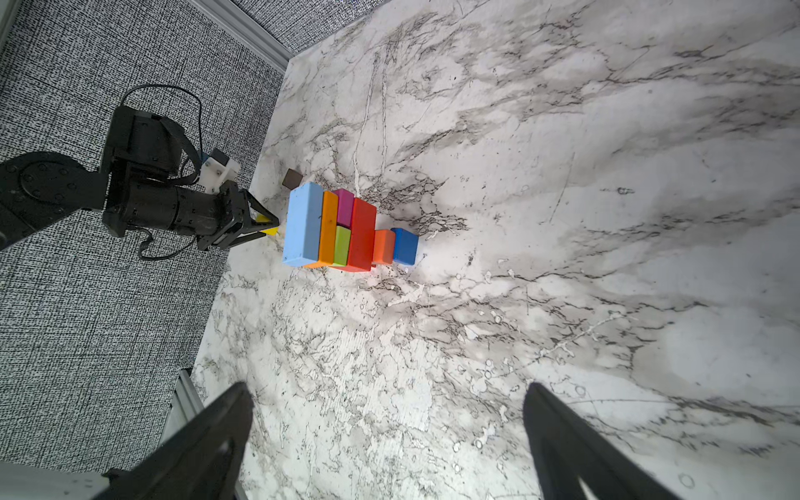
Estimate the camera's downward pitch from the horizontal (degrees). 50°
